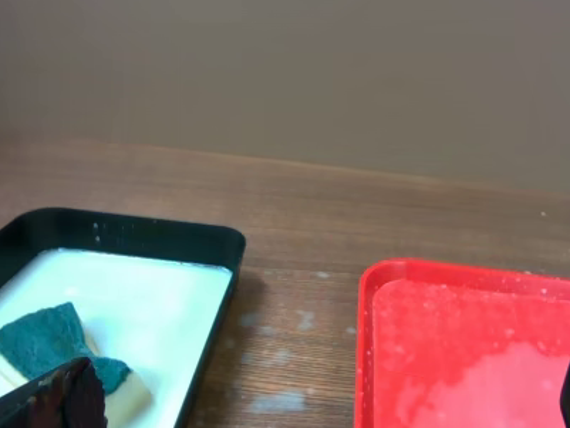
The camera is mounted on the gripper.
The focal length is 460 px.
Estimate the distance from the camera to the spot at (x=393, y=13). About 506 millimetres.
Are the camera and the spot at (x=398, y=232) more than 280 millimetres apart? yes
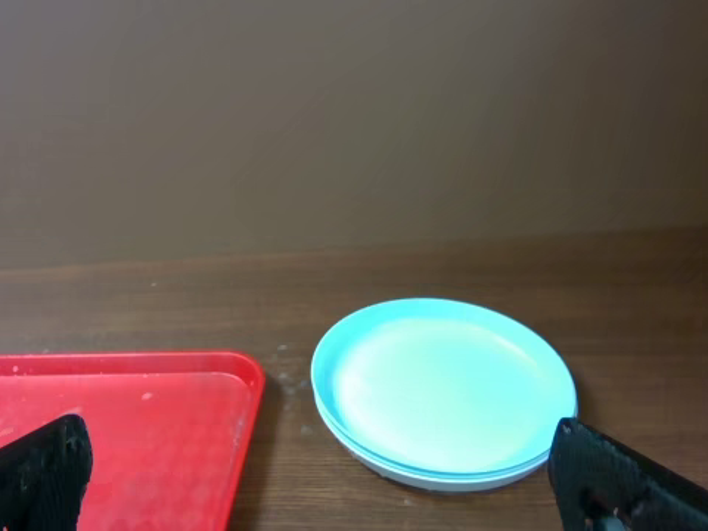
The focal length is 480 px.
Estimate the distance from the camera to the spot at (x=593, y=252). About 559 millimetres.
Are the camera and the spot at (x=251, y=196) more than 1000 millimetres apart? no
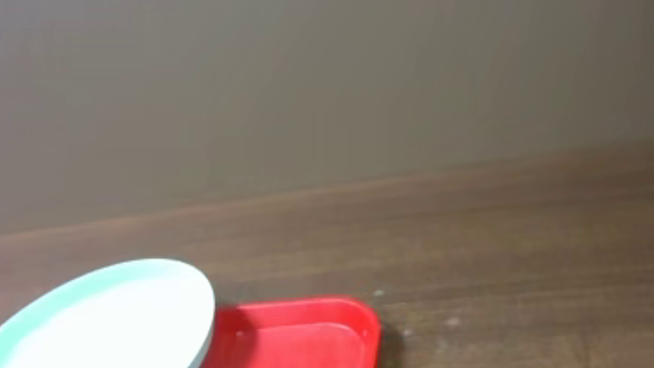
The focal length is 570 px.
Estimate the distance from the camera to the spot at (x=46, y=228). About 725 millimetres.
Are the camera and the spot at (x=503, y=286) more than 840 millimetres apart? no
